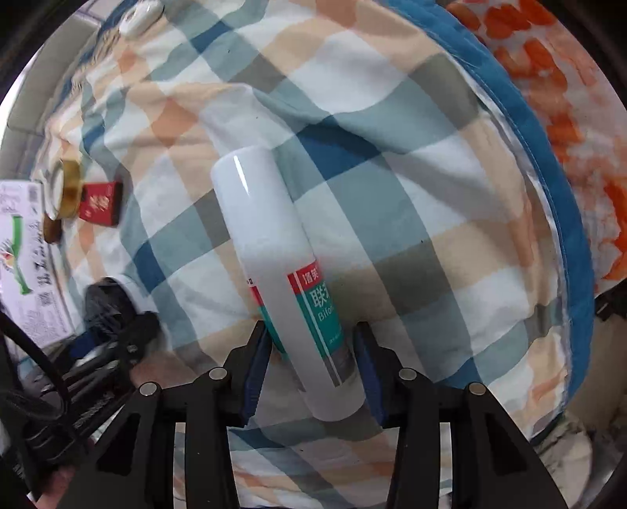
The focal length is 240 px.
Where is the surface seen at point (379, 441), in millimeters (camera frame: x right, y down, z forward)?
(48, 121, 130)

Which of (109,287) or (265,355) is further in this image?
(109,287)

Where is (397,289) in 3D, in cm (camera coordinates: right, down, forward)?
(4.3, 1.2, 11.5)

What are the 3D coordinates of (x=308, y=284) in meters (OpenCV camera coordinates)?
(-0.001, 0.008, 0.101)

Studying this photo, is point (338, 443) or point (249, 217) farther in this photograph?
point (338, 443)

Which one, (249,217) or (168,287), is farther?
(168,287)

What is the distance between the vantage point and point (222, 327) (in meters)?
0.14

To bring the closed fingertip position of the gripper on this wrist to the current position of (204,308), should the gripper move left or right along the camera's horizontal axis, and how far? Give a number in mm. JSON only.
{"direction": "left", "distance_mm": 68}

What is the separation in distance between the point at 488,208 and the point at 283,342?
118 mm

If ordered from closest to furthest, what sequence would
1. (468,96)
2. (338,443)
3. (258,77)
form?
(468,96) → (258,77) → (338,443)

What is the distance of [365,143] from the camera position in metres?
0.10

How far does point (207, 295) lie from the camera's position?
5.44 inches

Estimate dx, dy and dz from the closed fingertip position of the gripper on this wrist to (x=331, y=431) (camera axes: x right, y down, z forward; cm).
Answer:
(1.3, 7.5, 0.6)

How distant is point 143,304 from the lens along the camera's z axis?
0.481ft

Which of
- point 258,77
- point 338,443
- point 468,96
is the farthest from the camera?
point 338,443

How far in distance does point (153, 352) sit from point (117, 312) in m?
0.04

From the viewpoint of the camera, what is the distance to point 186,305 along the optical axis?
0.472 ft

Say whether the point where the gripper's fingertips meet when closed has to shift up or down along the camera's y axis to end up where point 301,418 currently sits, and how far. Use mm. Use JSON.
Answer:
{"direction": "down", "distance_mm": 65}

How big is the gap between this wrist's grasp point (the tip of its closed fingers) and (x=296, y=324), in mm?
34

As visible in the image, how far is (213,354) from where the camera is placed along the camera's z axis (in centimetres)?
14.5

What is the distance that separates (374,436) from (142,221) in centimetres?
22.2

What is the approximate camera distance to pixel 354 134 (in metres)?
0.10

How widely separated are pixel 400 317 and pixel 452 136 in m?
0.09

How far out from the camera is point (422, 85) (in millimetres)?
81

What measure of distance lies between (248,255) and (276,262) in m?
0.01

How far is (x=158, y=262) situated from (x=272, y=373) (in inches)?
4.18

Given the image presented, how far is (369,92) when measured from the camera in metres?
0.09
